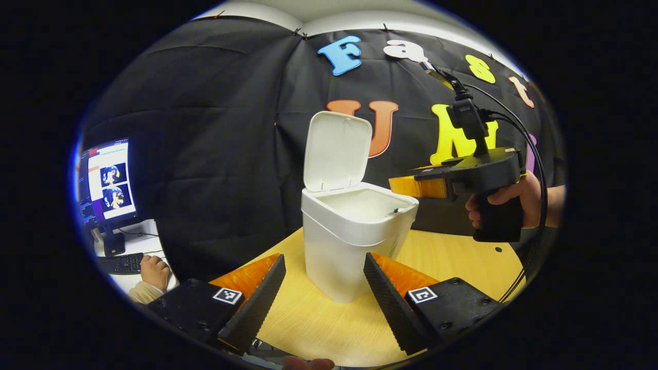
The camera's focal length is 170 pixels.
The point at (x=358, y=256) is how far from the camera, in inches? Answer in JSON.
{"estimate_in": 9.0}
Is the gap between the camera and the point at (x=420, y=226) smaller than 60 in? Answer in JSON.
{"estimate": true}
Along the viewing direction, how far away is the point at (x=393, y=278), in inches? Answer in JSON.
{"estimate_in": 3.7}
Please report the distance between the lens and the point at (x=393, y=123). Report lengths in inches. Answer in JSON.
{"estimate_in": 23.1}
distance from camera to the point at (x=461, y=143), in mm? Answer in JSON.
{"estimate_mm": 472}
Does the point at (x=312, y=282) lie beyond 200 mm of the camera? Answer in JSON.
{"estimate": true}
